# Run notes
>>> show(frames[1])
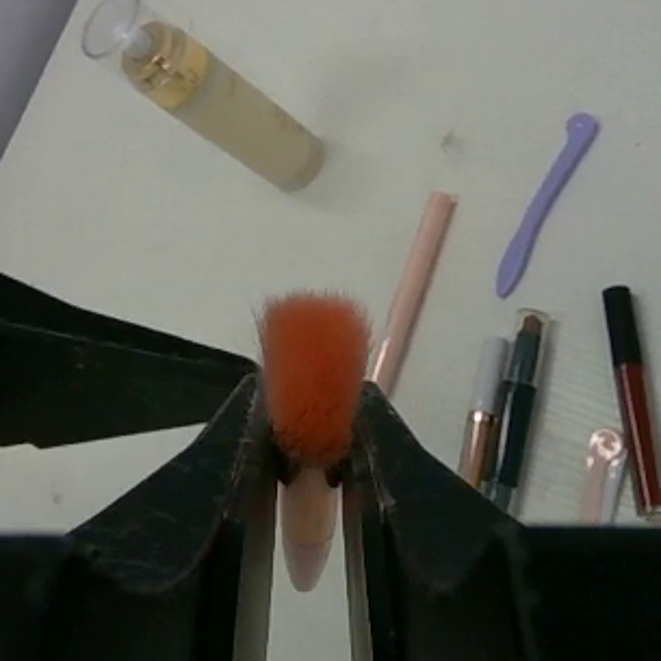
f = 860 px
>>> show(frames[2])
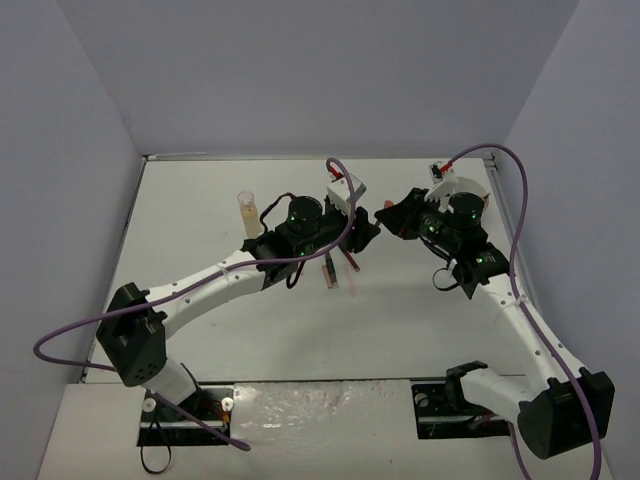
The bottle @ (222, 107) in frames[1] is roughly 40 mm across.
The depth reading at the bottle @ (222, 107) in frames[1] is 480 mm.
